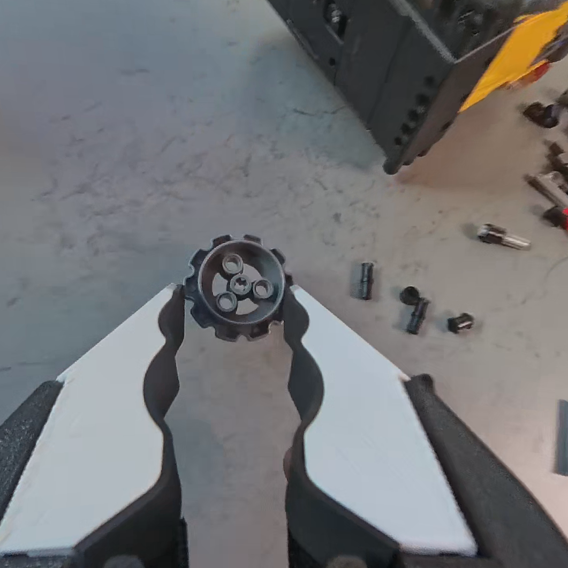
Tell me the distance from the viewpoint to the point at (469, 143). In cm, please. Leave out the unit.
22.9
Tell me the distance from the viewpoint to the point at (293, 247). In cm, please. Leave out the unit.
19.5
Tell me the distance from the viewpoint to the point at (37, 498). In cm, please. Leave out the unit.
6.1
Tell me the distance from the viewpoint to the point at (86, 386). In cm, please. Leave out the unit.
8.5
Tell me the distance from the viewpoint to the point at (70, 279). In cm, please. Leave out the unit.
17.2
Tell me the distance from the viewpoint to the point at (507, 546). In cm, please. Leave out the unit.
6.2
